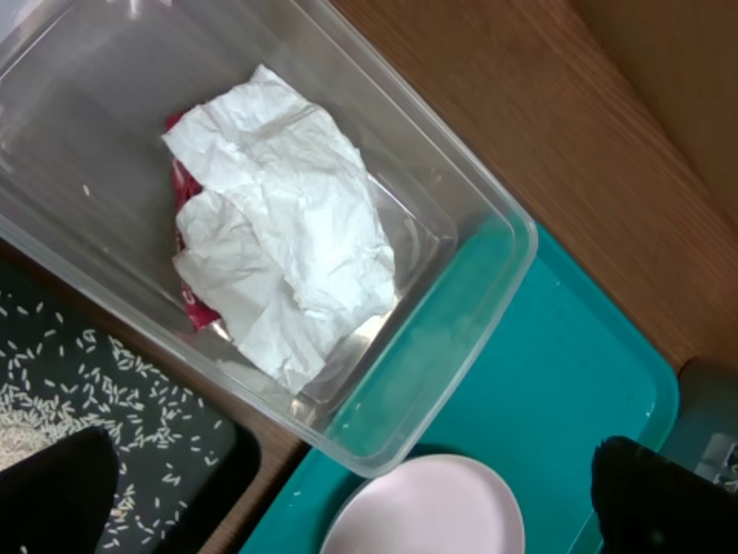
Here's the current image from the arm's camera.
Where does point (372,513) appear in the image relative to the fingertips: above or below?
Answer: Point (372,513) appears below the fingertips in the image.
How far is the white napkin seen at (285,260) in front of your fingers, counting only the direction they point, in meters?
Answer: I'd say 0.207 m.
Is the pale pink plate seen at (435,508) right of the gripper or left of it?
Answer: Should be right.
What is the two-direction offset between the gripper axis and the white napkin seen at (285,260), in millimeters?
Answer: It's 44 mm left and 52 mm down.
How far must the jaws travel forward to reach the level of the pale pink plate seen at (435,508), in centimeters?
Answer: Roughly 21.6 cm ahead of the tips.
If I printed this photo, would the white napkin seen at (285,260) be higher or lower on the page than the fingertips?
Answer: The white napkin seen at (285,260) is higher in the photo.
